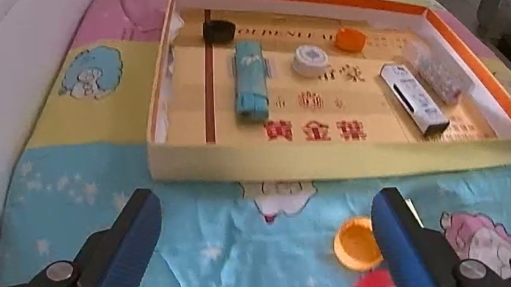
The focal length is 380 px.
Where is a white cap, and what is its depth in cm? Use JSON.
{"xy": [309, 59], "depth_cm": 31.3}
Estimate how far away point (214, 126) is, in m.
0.259
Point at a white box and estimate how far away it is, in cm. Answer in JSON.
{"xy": [414, 98], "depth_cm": 29.8}
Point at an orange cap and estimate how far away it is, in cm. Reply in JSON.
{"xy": [350, 37], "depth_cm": 36.3}
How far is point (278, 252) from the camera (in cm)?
19.1
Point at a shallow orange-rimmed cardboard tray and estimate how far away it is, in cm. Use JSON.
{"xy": [334, 154], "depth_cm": 21.9}
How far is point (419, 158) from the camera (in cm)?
23.7
